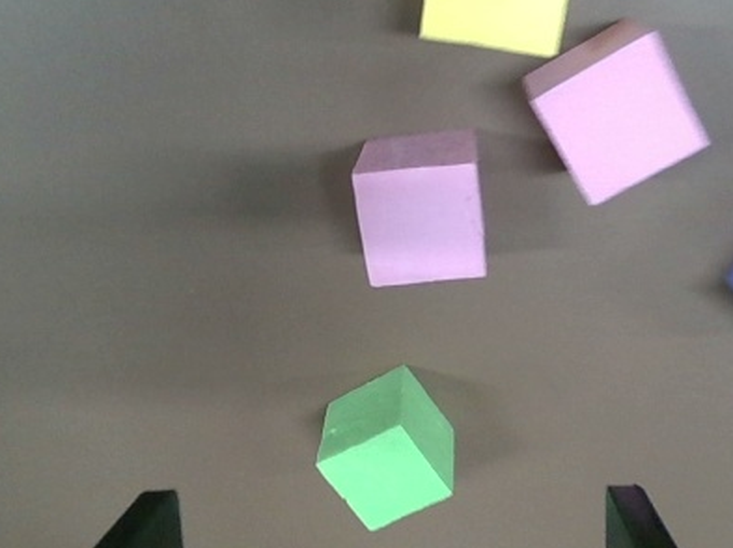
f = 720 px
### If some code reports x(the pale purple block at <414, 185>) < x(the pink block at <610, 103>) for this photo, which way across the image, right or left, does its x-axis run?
Right.

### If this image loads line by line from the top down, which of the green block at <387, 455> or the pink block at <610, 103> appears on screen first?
The pink block.

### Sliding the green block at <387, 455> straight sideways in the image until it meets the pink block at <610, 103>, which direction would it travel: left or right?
Right.

